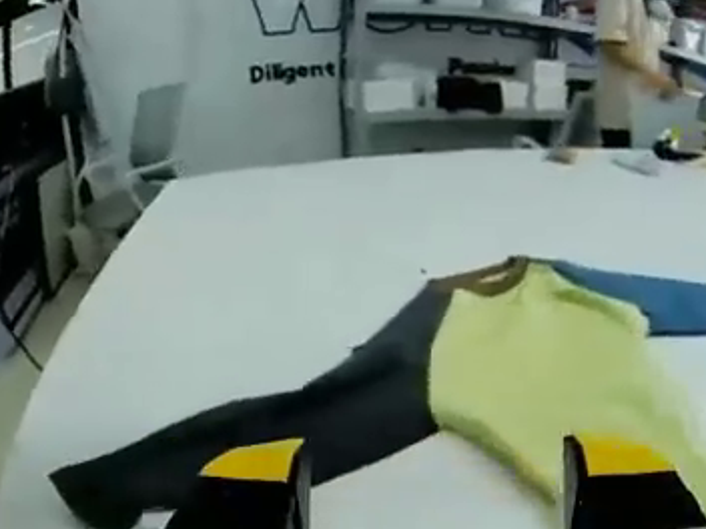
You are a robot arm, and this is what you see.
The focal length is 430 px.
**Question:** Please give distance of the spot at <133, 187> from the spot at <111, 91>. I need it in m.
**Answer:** 0.7

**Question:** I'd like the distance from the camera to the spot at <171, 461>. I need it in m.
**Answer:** 0.3

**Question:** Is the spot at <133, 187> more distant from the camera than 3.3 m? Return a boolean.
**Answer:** false

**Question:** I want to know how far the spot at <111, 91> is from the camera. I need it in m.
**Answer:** 2.0

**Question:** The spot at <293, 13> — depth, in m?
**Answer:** 2.2

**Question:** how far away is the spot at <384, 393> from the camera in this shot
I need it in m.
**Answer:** 0.3

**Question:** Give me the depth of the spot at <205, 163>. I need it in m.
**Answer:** 2.5

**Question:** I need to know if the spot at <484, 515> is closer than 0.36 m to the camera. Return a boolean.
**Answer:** true

